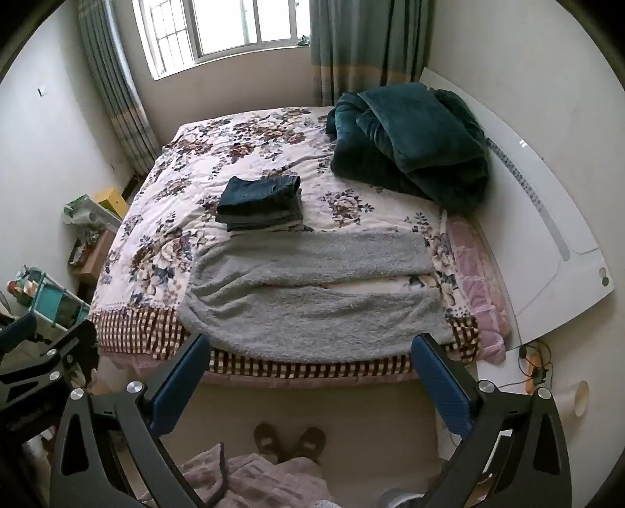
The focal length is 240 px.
distance camera to the surface at (x=450, y=249) ... 88 cm.
the surface at (x=288, y=335) distance to camera ... 70 cm.
the surface at (x=248, y=355) observed depth ... 66 cm.
distant one of the surface at (x=197, y=399), the surface at (x=354, y=381) ... The surface at (x=197, y=399).
estimated depth of the surface at (x=166, y=224) ... 100 cm.
the surface at (x=354, y=381)–the surface at (x=197, y=399) distance ... 87 cm.
the surface at (x=502, y=321) distance from lens ... 72 cm.
